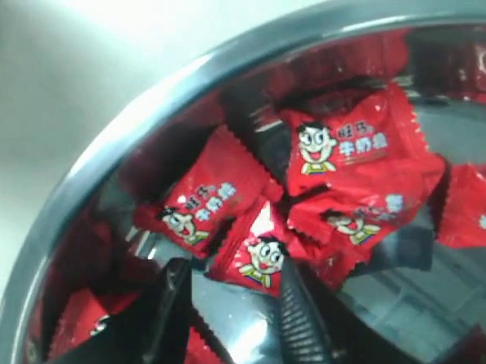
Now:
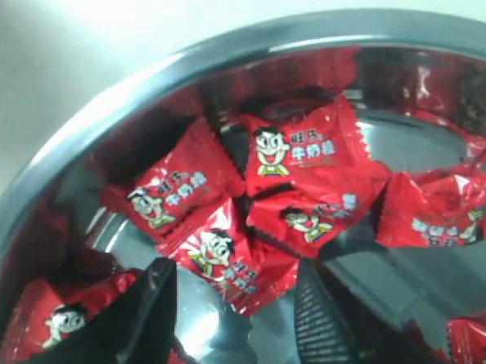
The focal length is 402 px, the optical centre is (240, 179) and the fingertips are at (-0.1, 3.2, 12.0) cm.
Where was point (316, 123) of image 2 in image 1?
[365, 115]
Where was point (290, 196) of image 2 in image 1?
[332, 198]
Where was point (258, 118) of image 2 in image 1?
[300, 112]
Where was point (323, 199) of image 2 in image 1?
[364, 201]
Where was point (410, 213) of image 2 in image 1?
[477, 210]
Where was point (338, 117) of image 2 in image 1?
[390, 106]
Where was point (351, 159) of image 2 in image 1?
[406, 152]
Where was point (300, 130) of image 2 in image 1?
[348, 123]
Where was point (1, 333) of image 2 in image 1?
[48, 344]
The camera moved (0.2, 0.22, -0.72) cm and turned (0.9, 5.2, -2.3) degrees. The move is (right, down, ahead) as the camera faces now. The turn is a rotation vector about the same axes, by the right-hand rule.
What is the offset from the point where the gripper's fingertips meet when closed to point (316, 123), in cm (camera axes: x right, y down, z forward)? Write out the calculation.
Match in image 1: (365, 115)
Lens distortion: small
Without the rotation = (365, 115) rotated by (-0.9, -5.2, 2.3) degrees = (328, 127)
Shift in x = 328 - 316 = 12 px
Pixels from centre = 328 - 240 = 88 px
Depth = (focal length · move right - pixels from centre · move ahead) / shift = (402 · 0.2 - 88 · (-0.72)) / 12 = (80.4 - (-63.36)) / 12 = 143.76 / 12 = 12.0 cm
Right of the camera = (x - centre x) · depth / focal length = (316 - 240) · 12.0 / 402 = 2.3 cm
Down from the camera = (y - centre y) · depth / focal length = (123 - 179) · 12.0 / 402 = -1.7 cm
From the fingertips = (right, down, depth) - fingertips = (2.3, -1.7, 12.0) - (-0.1, 3.2, 12.0) = (2.4, -4.9, 0.0) cm
Between the fingers? no
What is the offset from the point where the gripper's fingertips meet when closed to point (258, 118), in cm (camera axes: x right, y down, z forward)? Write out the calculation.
Match in image 1: (300, 112)
Lens distortion: small
Without the rotation = (300, 112) rotated by (-0.9, -5.2, 2.3) degrees = (265, 121)
Shift in x = 265 - 258 = 7 px, too small to triangulate
Depth by eye ≈ 12.5 cm
Right of the camera = (x - centre x) · depth / focal length = (258 - 240) · 12.5 / 402 = 0.6 cm
Down from the camera = (y - centre y) · depth / focal length = (118 - 179) · 12.5 / 402 = -1.9 cm
From the fingertips = (right, down, depth) - fingertips = (0.6, -1.9, 12.5) - (-0.1, 3.2, 12.0) = (0.7, -5.1, 0.5) cm
Between the fingers? no
